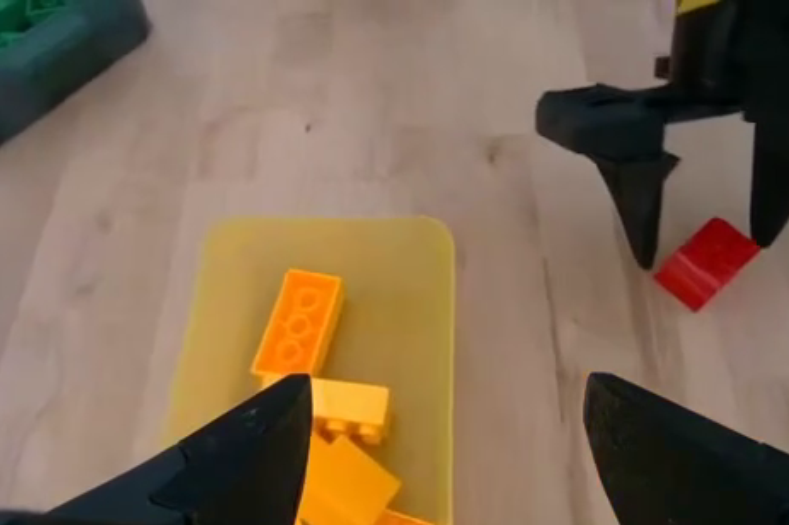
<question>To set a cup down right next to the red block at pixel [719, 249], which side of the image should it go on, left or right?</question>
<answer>right</answer>
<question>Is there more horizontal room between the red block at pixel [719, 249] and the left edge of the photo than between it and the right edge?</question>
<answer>yes</answer>
